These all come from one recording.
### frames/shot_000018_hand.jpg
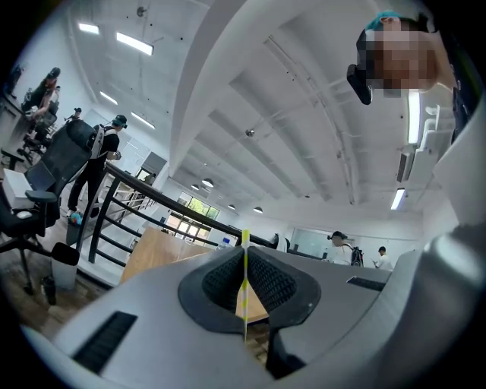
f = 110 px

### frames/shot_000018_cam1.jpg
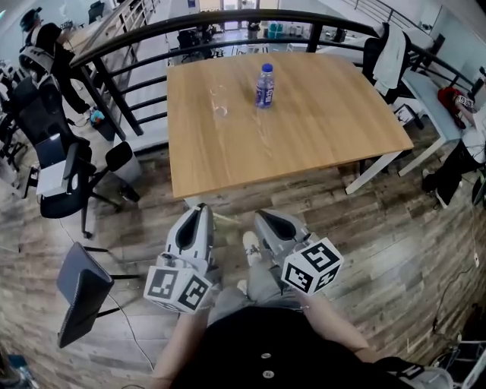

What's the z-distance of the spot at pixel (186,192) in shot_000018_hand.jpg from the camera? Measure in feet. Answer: ~24.7 feet
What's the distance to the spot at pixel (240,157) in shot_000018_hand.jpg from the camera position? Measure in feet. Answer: ~16.4 feet
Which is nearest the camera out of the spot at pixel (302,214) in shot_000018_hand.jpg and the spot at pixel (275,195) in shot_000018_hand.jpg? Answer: The spot at pixel (302,214) in shot_000018_hand.jpg
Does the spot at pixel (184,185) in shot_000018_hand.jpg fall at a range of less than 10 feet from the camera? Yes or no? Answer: No
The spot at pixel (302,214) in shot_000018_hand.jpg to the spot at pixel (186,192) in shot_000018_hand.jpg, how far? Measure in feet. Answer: ~24.7 feet
